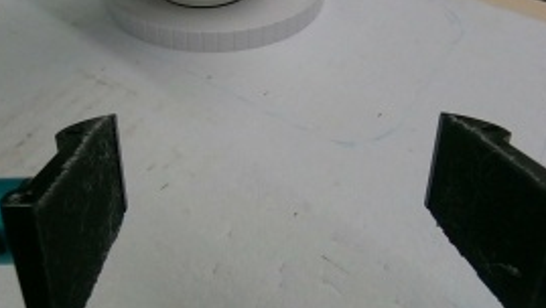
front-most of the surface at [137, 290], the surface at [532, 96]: the surface at [137, 290]
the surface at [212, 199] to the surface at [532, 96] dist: 8.0 in
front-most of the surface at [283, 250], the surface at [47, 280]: the surface at [47, 280]
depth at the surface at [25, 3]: 12.8 in
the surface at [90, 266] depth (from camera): 3.4 in
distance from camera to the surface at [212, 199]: 8.3 in
